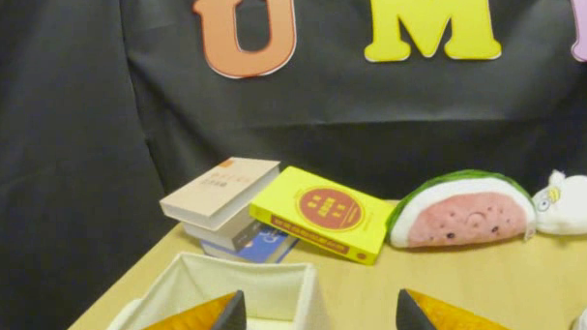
Query: What size is the yellow book near (304,204) along its longest edge? In mm, please. Just the number.
Result: 260
Query: In terms of distance to the camera, which is greater: the yellow book near (304,204) or the storage box near (278,291)?
Result: yellow book
Query: How long would a straight line from the yellow book near (304,204) to the storage box near (278,291) be? In mm, please. Just the number.
Result: 257
